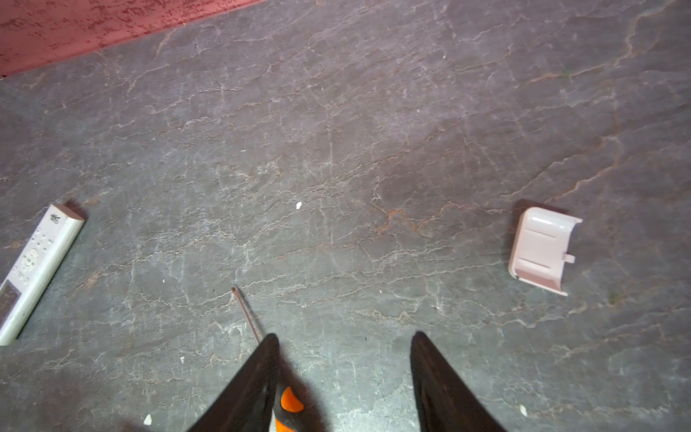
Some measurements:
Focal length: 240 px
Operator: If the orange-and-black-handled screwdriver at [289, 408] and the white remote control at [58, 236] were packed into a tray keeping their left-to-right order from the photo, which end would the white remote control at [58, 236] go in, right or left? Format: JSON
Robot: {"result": "left"}
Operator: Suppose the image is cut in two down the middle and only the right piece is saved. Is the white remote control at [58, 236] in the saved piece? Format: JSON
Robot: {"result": "no"}
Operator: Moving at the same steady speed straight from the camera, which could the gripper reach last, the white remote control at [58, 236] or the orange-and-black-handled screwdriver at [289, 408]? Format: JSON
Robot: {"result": "the white remote control"}
